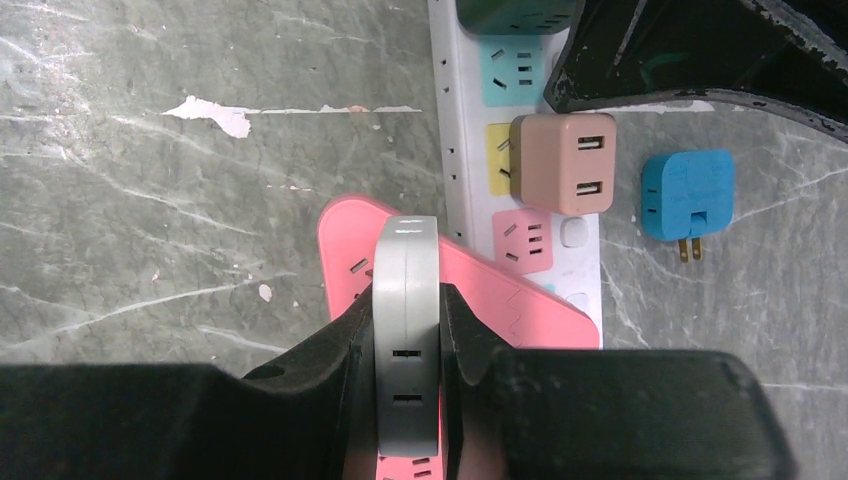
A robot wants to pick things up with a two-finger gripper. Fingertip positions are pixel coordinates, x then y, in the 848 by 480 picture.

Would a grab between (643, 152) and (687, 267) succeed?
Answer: Yes

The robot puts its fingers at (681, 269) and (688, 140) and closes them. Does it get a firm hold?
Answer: Yes

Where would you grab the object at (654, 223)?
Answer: [[674, 271], [690, 138]]

